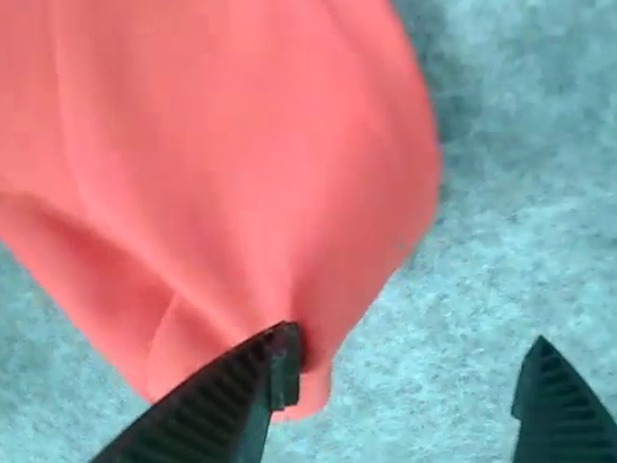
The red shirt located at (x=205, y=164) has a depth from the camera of 15 centimetres.
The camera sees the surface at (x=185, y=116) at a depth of 14 centimetres.
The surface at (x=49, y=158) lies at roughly 15 centimetres from the camera.
